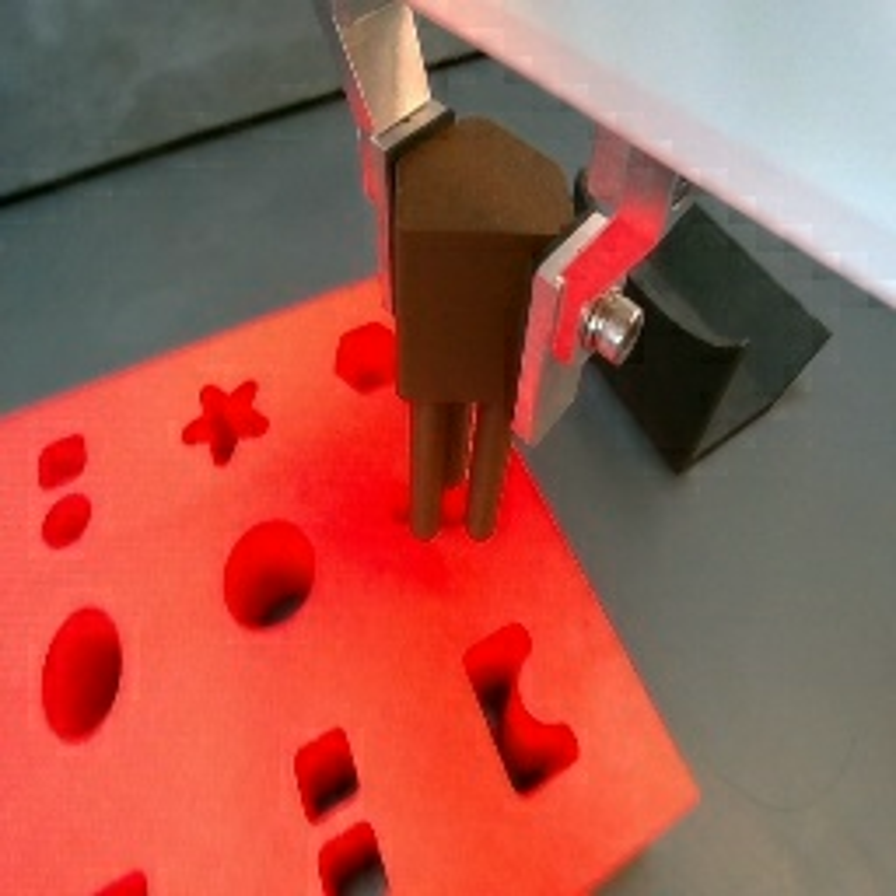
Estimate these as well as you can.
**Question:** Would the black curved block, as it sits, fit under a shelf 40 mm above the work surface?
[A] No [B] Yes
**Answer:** A

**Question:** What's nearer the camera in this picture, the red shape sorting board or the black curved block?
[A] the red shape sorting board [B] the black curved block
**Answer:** A

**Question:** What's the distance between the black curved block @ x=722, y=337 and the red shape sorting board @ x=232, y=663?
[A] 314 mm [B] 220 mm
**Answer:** A

